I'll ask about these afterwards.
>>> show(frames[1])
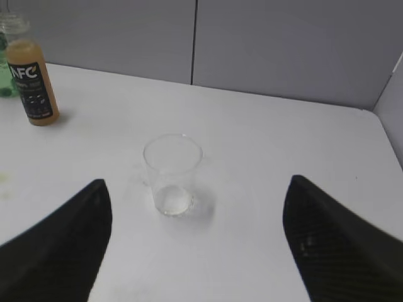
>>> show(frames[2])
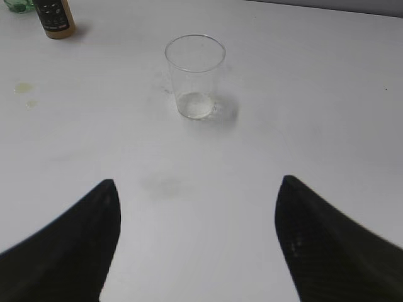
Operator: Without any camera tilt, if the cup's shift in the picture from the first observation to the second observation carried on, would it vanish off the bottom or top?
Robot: top
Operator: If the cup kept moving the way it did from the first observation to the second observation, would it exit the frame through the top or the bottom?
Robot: the top
